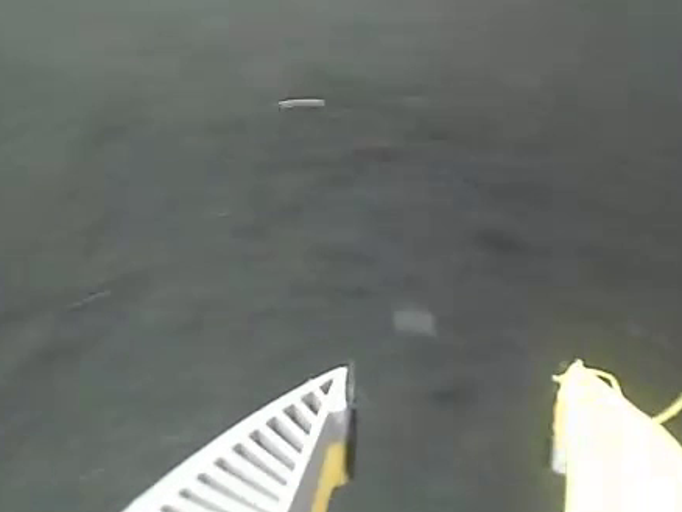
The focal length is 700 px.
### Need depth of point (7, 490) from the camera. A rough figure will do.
Roughly 274 mm

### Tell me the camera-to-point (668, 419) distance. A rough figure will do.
Roughly 250 mm

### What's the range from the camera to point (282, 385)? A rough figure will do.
Roughly 280 mm

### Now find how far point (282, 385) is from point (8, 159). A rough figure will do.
Roughly 202 mm

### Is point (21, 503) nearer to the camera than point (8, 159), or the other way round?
Point (21, 503)

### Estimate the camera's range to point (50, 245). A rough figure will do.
Roughly 339 mm

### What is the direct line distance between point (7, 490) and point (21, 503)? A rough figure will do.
Roughly 8 mm

